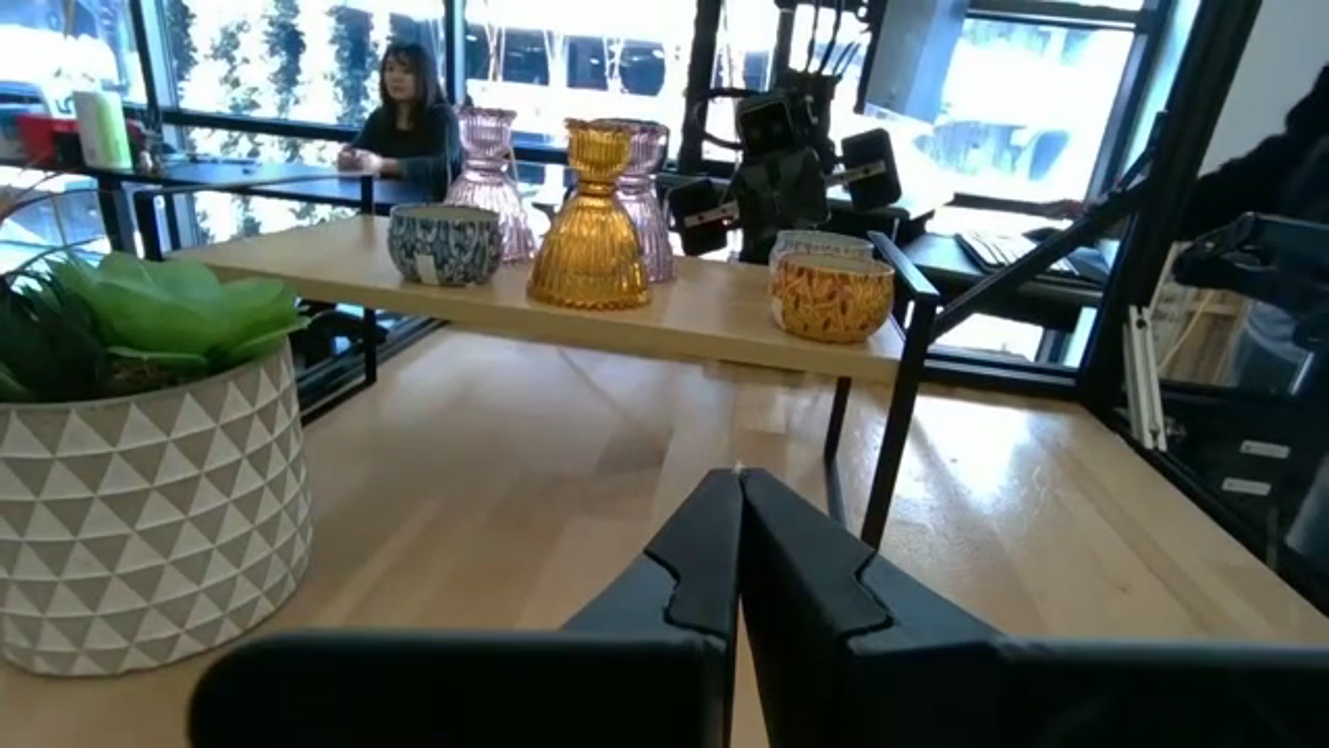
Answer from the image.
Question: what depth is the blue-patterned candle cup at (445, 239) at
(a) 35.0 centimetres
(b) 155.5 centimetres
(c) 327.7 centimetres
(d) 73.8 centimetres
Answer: a

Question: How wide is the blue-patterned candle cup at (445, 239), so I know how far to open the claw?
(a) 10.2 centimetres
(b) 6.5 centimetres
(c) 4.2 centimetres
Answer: c

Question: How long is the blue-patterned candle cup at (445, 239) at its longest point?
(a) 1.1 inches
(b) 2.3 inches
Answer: b

